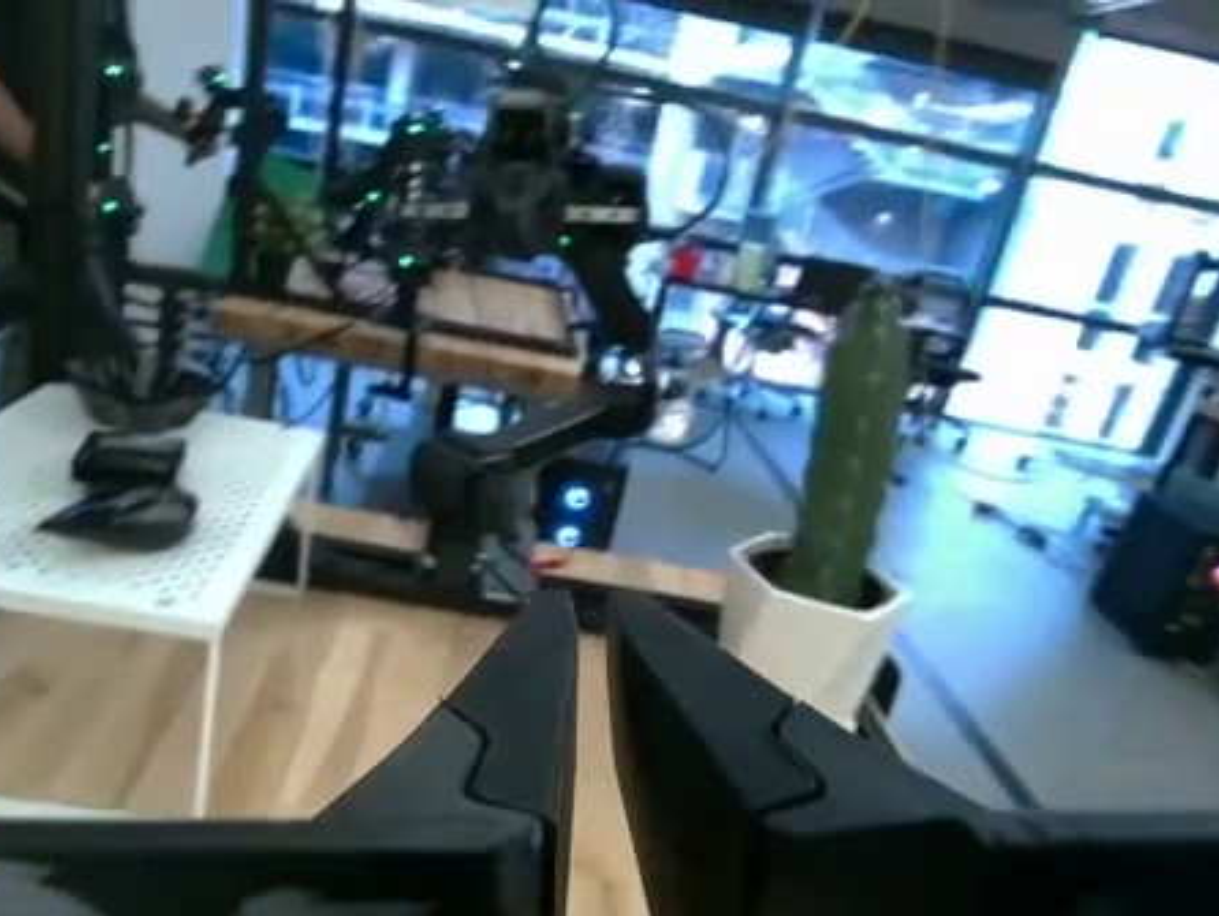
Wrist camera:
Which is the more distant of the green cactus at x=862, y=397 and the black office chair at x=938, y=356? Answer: black office chair
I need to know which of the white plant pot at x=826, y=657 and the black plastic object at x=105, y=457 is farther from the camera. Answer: white plant pot
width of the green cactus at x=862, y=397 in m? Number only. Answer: 0.062
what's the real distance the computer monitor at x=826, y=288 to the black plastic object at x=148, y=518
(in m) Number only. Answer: 4.344
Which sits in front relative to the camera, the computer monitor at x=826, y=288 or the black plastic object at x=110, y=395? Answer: black plastic object
